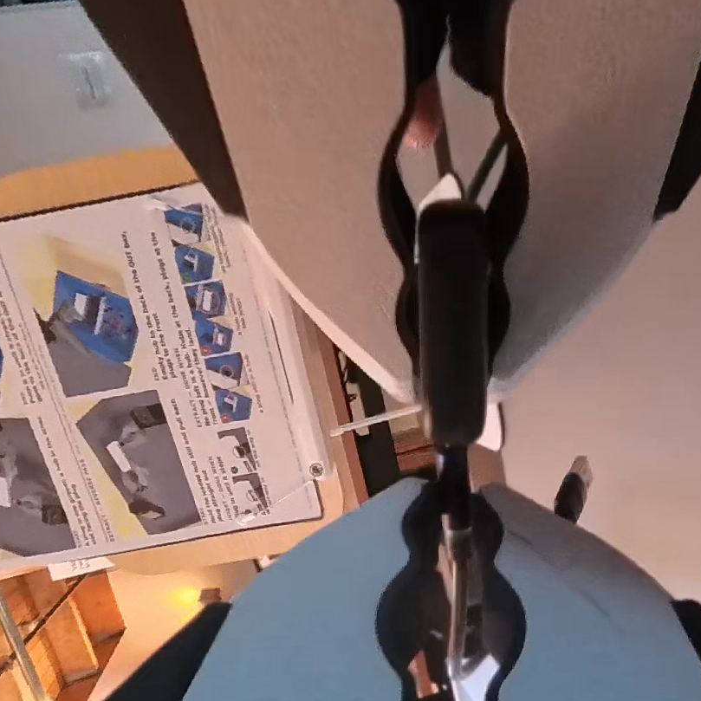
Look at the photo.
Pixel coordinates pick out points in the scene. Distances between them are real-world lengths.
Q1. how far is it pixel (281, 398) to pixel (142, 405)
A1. Close to 11.9 cm.

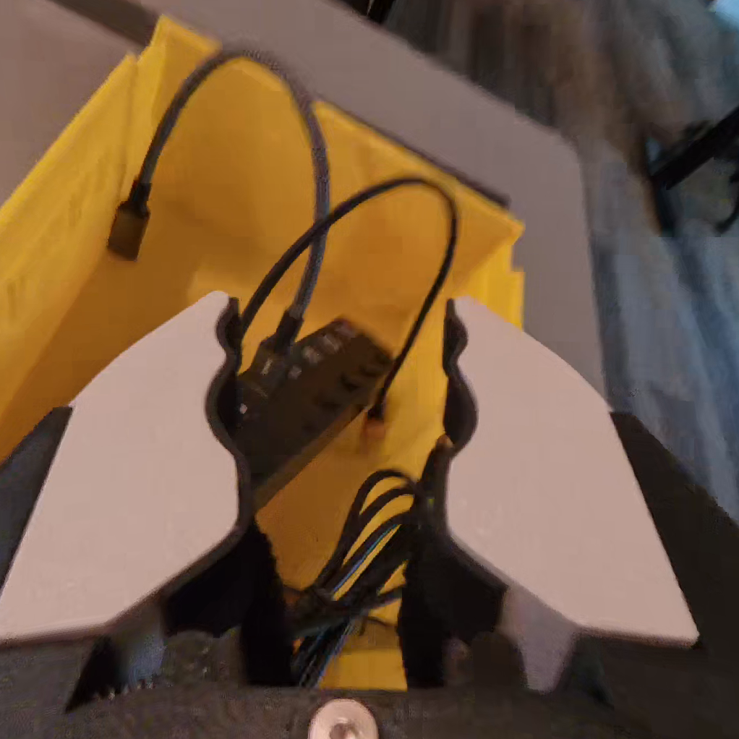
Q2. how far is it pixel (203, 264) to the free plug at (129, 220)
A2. Close to 5.4 cm.

